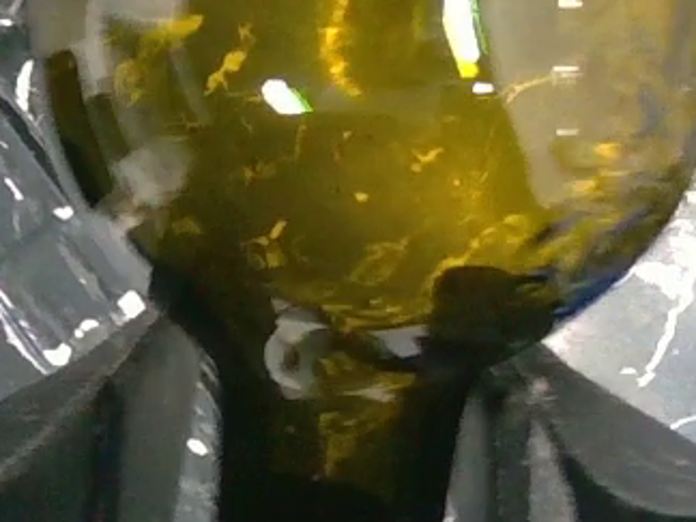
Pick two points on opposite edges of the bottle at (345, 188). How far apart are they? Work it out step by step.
Real span ~ 6.7 cm
Endpoints: (79, 184), (683, 194)
Span in the image = sqrt((683 - 79)**2 + (194 - 184)**2) = 604 px
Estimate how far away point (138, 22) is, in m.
0.09
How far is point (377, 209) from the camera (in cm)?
9.3
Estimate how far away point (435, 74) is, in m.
0.09
